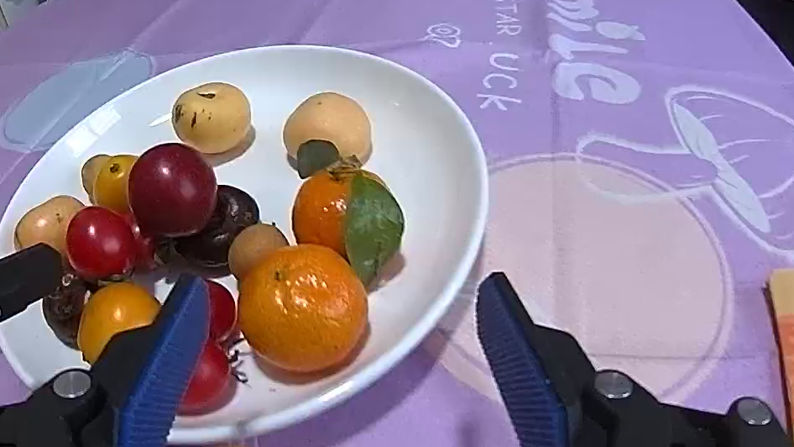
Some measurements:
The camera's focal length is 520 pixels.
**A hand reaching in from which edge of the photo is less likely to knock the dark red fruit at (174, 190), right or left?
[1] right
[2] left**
1

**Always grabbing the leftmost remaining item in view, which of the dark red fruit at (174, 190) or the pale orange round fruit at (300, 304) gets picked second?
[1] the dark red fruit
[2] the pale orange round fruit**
2

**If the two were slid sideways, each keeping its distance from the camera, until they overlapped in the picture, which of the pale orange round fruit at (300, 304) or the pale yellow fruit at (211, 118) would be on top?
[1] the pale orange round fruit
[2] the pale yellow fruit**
1

